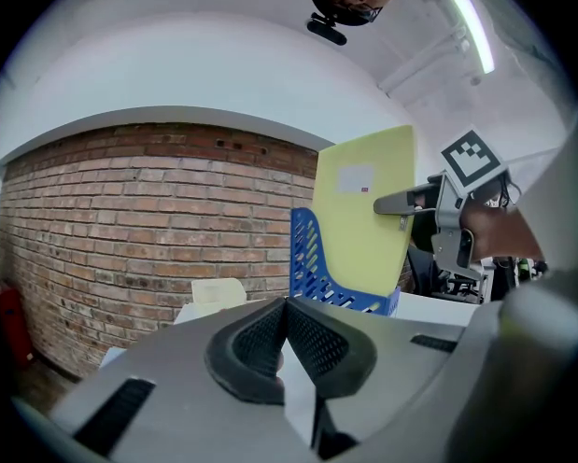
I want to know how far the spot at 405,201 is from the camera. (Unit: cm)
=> 15.5 cm
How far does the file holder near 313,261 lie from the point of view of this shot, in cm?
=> 32.1 cm
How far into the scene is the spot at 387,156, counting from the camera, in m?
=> 0.199 m
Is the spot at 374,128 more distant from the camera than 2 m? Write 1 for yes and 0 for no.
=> 0
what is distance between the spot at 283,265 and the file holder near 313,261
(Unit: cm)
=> 27.9 cm
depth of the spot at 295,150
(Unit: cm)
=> 64.1 cm
